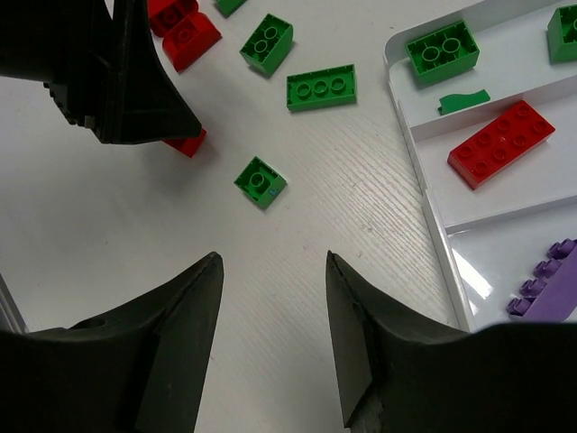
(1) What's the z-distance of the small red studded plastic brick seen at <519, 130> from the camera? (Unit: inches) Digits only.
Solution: 9.9
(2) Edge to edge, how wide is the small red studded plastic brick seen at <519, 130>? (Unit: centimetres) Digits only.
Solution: 3.1
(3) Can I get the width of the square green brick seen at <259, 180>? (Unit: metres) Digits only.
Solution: 0.037
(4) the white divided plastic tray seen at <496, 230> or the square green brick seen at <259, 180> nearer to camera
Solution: white divided plastic tray
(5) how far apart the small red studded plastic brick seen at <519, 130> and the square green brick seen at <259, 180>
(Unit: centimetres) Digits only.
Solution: 20.7
